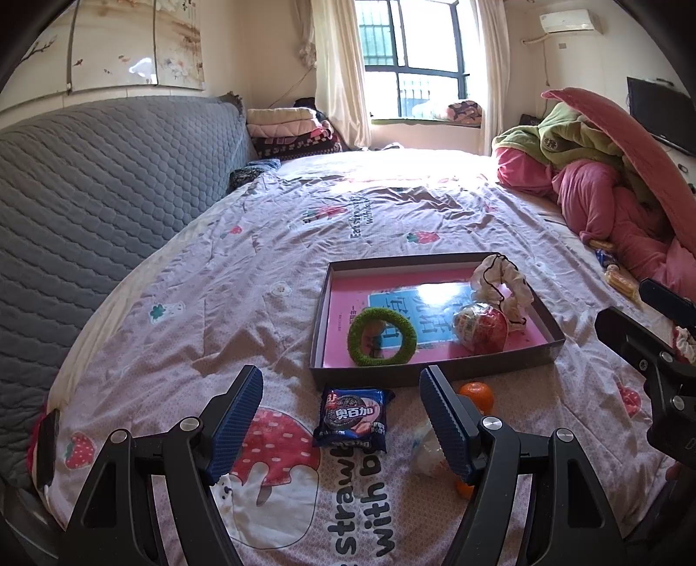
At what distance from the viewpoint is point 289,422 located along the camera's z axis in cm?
23.8

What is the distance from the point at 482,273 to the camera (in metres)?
0.323

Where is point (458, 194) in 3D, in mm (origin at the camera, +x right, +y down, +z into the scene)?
(354, -320, 732)

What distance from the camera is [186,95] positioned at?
1064mm

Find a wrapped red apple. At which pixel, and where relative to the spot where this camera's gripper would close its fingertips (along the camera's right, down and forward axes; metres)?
(481, 334), offset (0.147, 0.004, 0.129)

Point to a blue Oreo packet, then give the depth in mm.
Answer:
(353, 418), 224 mm

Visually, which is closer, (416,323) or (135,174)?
(416,323)

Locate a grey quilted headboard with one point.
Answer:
[87,196]

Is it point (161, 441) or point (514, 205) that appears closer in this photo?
point (161, 441)

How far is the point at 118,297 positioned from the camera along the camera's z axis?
45.5 cm

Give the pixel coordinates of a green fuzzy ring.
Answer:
(382,335)

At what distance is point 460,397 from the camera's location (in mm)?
88

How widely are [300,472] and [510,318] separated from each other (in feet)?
0.964

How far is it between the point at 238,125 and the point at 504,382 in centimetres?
177.9

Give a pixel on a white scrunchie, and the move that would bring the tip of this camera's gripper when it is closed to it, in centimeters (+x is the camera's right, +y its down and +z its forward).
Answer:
(505, 283), offset (22.4, -5.6, 19.4)

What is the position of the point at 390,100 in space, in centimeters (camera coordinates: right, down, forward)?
(58.9, -250.7, 268.8)

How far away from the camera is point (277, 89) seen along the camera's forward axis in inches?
79.90

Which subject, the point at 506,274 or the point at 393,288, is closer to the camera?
the point at 506,274

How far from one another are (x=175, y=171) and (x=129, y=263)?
444mm

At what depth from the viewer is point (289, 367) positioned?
1.020 ft

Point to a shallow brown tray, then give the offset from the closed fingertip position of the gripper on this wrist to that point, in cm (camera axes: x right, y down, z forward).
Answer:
(391,375), offset (4.9, 4.3, 13.2)

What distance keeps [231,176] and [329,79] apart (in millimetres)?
1680

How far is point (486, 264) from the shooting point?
1.093 feet
